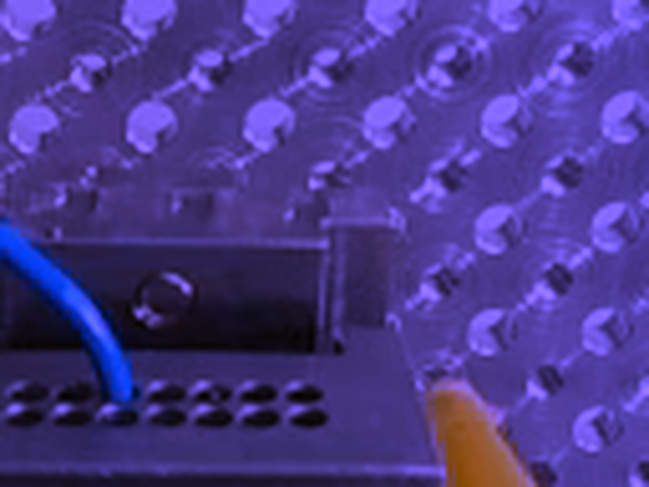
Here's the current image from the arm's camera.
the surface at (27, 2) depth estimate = 24 cm
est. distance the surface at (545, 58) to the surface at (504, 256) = 4 cm
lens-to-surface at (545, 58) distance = 26 cm
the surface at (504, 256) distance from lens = 27 cm
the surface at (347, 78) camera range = 26 cm
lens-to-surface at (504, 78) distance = 26 cm
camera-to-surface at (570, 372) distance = 28 cm
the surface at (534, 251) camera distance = 27 cm
